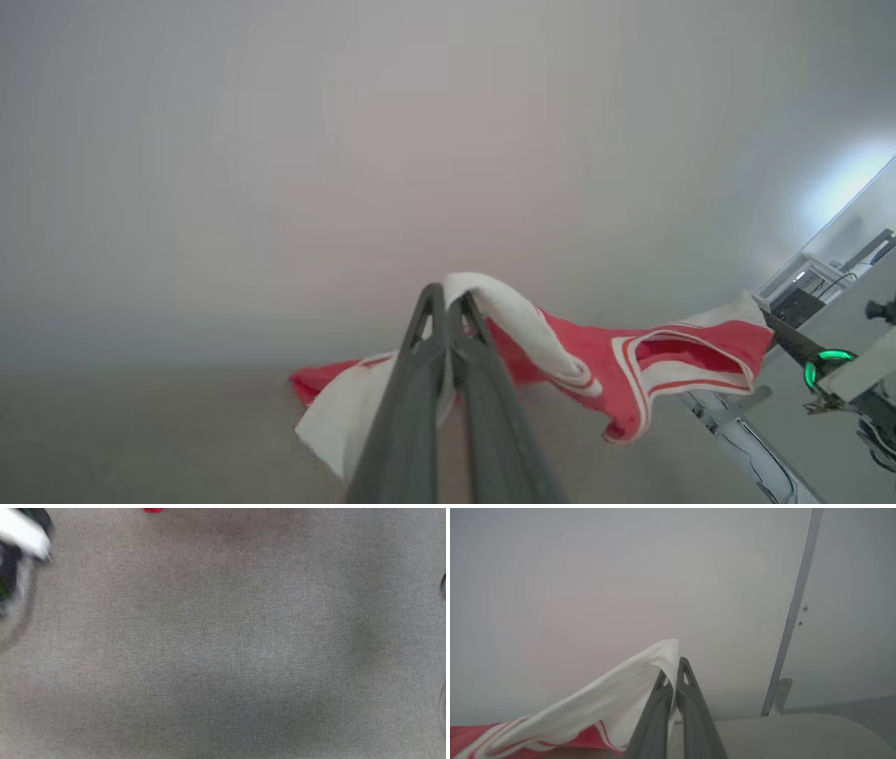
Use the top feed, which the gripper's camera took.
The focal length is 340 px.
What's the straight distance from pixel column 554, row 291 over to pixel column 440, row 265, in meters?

0.208 m

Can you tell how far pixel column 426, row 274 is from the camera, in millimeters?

417 mm

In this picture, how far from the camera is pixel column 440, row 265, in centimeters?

41.9 cm

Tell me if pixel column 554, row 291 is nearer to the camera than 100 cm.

yes

